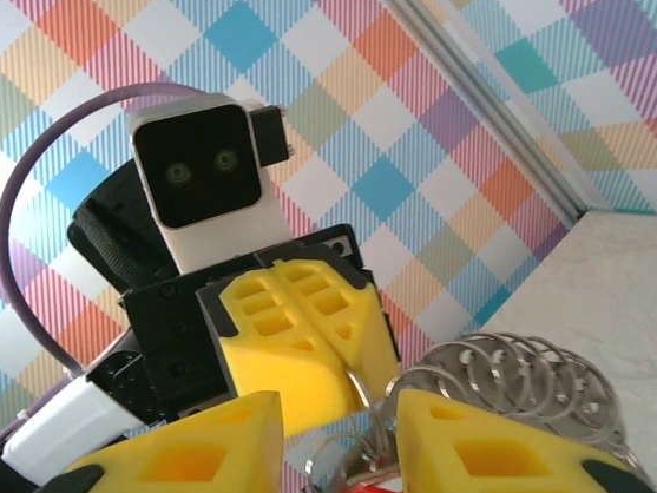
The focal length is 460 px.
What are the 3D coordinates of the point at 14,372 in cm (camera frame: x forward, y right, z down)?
(74.4, -50.5, 20.2)

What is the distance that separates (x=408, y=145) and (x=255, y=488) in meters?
0.805

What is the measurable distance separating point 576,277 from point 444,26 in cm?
47.3

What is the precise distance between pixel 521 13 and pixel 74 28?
66.2cm

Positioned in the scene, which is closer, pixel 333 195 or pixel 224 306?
pixel 224 306

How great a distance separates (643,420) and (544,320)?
0.780 ft

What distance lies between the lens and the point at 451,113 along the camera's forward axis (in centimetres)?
83.7

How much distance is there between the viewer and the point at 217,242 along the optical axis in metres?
0.194

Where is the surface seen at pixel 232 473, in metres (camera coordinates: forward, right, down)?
(0.063, -0.013, 0.031)

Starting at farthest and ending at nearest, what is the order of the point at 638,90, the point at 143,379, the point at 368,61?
1. the point at 368,61
2. the point at 638,90
3. the point at 143,379

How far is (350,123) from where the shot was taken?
0.803 metres

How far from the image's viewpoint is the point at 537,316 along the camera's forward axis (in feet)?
2.435

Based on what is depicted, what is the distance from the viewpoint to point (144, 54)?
72.7 cm

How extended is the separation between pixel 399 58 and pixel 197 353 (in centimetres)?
74.5

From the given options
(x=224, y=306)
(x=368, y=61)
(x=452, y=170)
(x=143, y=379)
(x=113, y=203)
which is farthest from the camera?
(x=452, y=170)

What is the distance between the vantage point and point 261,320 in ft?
0.455

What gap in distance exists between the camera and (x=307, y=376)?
0.118m

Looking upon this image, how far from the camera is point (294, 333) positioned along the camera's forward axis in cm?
13.0

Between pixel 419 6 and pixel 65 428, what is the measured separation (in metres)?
0.776

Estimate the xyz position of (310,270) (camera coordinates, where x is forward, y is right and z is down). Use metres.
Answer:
(0.166, -0.006, 0.009)

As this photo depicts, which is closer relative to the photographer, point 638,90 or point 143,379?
point 143,379

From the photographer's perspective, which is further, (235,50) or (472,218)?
(472,218)

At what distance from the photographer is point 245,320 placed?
0.139 metres
